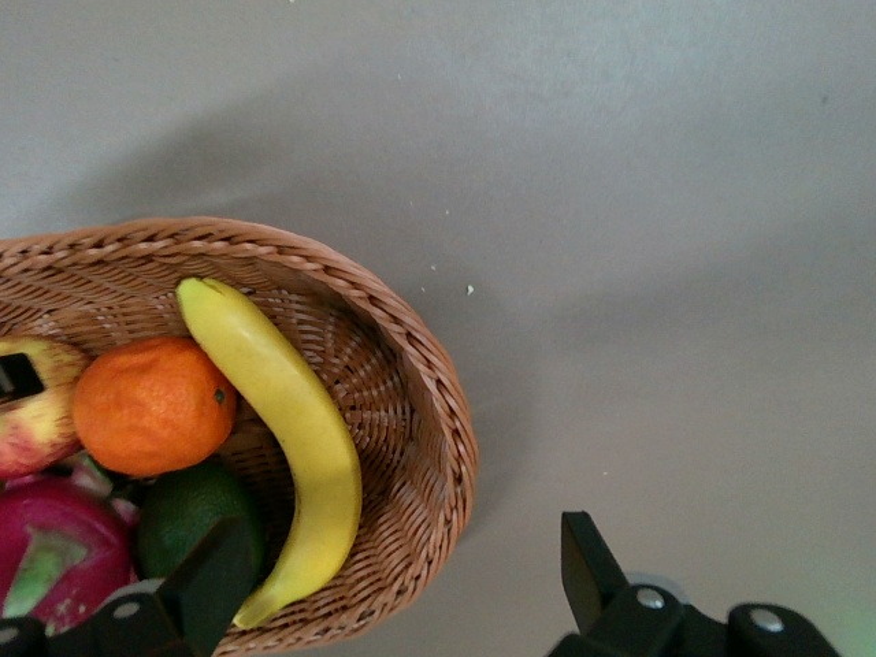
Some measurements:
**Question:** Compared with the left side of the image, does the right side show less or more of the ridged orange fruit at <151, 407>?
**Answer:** Less.

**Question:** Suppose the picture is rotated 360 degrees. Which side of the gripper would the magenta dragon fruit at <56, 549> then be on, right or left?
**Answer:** Left.

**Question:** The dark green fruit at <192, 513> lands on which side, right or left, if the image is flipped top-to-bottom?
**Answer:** Left.

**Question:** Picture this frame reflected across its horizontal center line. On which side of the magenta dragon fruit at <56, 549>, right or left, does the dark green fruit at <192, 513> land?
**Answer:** Right.

